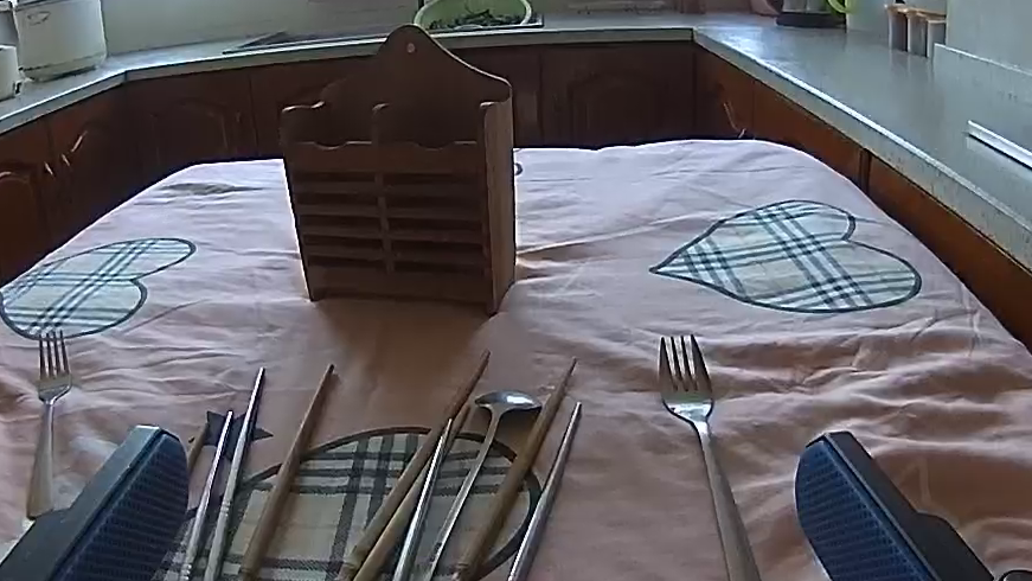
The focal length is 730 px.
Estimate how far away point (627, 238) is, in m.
0.571
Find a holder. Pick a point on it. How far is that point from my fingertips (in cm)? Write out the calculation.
Where the fingertips would meet: at (493, 422), depth ≈ 12.9 cm
Holder: at (399, 192), depth ≈ 46.1 cm
Forward = object depth − fingertip depth = 46.1 − 12.9 = 33.2 cm
Right of the fingertips ≈ -5.7 cm
Down from the fingertips ≈ -5.4 cm
Total distance = √(forward² + right² + down²) = √(33.2² + (-5.7)² + (-5.4)²) = 34.1 cm
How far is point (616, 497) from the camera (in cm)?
30.1
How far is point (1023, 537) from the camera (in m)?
0.231
